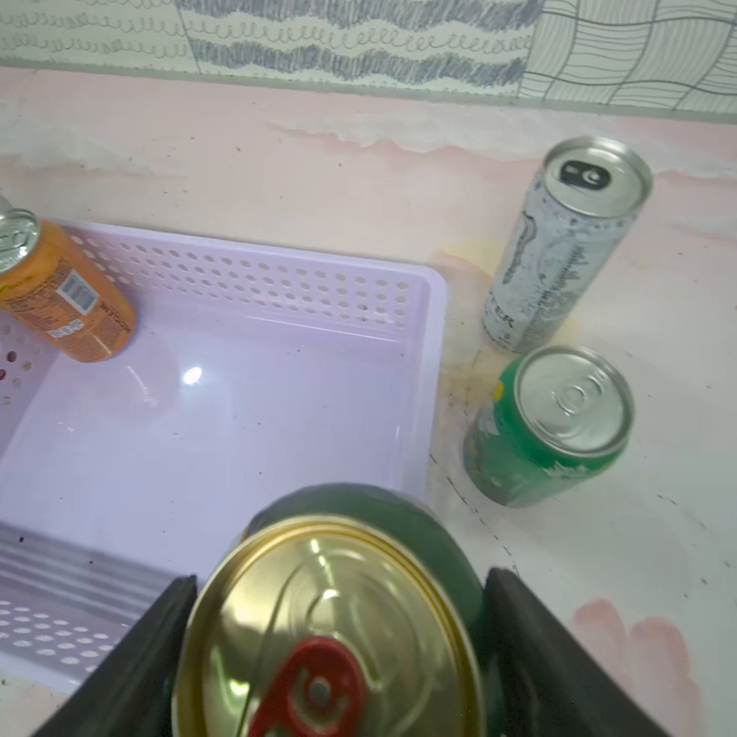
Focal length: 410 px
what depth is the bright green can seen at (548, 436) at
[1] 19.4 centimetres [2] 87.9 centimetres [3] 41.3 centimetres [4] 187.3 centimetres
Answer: 1
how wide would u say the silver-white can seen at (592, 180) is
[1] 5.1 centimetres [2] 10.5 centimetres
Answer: 1
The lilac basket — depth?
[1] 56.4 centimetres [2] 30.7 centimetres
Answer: 2
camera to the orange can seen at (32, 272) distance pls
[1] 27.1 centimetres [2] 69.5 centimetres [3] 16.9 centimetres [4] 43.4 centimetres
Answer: 1
